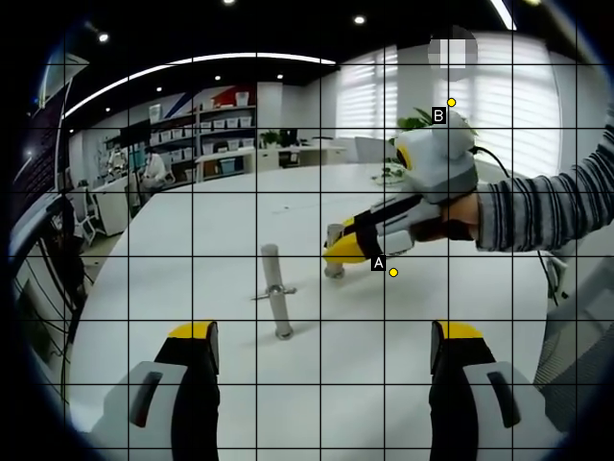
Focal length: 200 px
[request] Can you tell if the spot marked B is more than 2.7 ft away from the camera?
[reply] Yes.
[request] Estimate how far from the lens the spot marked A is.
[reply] ~0.9 ft.
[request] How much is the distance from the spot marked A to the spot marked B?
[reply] ~8.7 ft.
